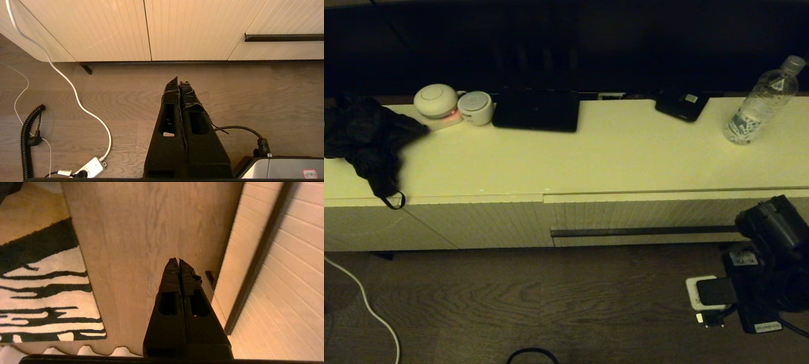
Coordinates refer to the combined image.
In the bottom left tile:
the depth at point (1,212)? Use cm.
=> around 45 centimetres
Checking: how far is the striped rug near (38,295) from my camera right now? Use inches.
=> around 24 inches
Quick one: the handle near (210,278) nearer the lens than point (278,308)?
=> no
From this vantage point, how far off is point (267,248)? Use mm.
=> around 272 millimetres
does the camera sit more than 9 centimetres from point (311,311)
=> yes
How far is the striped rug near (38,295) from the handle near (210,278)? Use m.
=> around 0.66 metres
